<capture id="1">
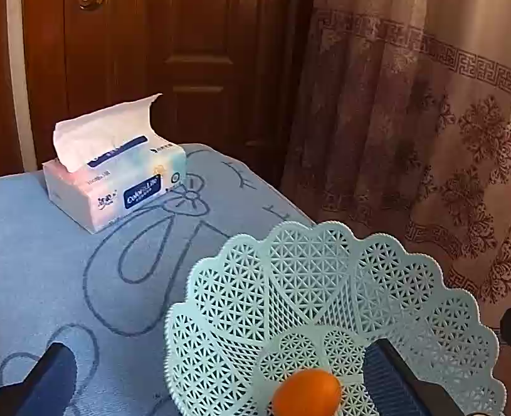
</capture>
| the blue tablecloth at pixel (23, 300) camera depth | 255 mm |
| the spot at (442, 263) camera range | 842 mm |
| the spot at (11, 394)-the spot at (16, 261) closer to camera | the spot at (11, 394) |
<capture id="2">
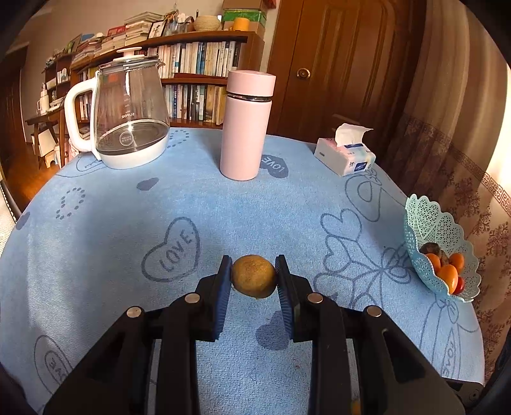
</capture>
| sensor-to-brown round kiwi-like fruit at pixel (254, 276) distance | 105 mm |
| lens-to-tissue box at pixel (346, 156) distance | 344 mm |
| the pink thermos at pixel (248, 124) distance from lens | 243 mm |
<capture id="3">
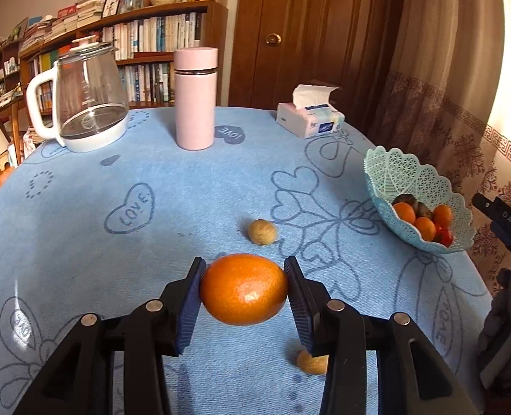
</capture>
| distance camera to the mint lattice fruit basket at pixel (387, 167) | 339 mm |
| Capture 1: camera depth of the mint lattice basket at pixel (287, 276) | 290 mm |
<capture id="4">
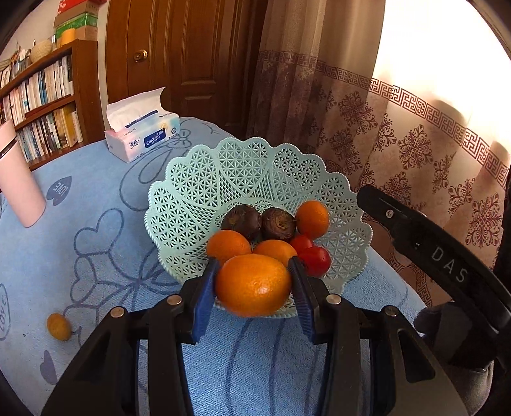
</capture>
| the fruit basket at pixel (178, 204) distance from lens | 196 mm |
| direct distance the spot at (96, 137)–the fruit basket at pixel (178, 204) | 977 mm |
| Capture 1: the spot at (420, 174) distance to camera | 816 mm |
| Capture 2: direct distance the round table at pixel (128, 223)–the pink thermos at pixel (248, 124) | 196 mm |
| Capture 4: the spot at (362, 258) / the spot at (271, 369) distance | 118 mm |
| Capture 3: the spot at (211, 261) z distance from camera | 207 mm |
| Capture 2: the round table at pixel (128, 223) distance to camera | 197 mm |
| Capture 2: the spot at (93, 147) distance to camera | 252 mm |
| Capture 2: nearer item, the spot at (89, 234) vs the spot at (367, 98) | the spot at (89, 234) |
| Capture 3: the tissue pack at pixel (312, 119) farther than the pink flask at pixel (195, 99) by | 113 mm |
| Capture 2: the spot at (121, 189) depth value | 233 mm |
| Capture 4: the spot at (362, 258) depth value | 147 mm |
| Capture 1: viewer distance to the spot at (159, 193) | 394 mm |
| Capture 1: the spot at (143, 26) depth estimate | 951 mm |
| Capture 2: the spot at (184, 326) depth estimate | 61 mm |
